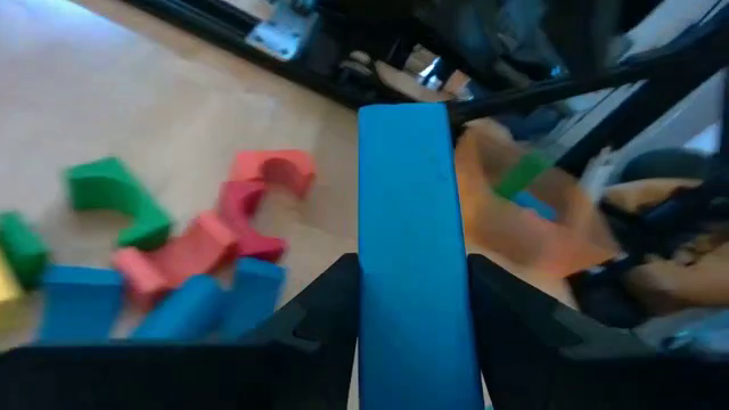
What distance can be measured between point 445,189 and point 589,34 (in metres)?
0.11

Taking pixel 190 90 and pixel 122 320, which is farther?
pixel 190 90

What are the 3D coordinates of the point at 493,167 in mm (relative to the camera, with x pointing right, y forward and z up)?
(162, 474, 52)

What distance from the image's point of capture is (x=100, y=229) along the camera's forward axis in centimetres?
22.3

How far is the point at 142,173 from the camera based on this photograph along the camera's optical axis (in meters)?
0.26

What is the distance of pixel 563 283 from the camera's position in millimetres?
428

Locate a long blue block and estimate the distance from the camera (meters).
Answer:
[410, 239], 0.102 meters

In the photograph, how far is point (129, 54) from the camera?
0.33 metres

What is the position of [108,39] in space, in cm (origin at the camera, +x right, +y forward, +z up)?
(-23.7, 33.3, 15.5)

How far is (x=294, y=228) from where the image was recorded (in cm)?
29.5

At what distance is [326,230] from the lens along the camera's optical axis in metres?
0.31

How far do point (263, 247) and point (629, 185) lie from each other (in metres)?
1.19

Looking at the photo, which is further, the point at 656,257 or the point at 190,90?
the point at 656,257

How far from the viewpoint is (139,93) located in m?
0.31

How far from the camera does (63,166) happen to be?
238 millimetres

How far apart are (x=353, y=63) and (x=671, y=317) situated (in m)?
1.06

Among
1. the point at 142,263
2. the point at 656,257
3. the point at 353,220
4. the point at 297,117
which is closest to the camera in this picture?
the point at 142,263

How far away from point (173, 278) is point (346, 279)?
0.16m
